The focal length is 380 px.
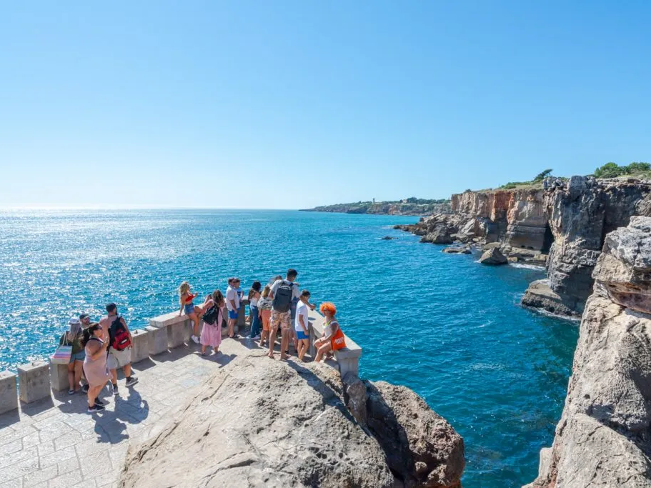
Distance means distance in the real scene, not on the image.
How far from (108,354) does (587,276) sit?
93.1 feet

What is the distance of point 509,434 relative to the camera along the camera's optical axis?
1266cm

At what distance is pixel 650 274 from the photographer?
7667 millimetres

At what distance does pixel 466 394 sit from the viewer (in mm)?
15312

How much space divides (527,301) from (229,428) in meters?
27.9

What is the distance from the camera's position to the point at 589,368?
7.95 m

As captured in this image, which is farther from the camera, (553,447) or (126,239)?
(126,239)

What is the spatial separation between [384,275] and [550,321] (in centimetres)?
1737

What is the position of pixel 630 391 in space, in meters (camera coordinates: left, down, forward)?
(-5.79, 2.81, 7.05)

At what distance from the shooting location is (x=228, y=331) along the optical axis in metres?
11.9

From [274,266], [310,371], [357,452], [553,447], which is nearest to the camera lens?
[357,452]

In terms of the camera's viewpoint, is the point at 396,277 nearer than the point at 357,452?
No

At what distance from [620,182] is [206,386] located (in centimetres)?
2926

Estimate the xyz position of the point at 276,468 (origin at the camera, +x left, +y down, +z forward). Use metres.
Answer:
(0.60, 2.79, 4.69)

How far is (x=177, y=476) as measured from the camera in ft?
15.0

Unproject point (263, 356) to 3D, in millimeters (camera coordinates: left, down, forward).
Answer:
(1132, 2055, 6899)

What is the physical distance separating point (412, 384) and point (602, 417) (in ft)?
30.8

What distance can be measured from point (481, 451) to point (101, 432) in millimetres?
10689

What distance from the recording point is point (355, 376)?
756 centimetres

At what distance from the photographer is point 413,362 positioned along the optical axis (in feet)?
59.3

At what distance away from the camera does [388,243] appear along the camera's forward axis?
70.7 m

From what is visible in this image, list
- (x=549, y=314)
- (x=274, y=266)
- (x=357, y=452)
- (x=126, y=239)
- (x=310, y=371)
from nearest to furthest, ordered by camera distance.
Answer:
(x=357, y=452) < (x=310, y=371) < (x=549, y=314) < (x=274, y=266) < (x=126, y=239)

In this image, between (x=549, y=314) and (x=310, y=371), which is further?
(x=549, y=314)
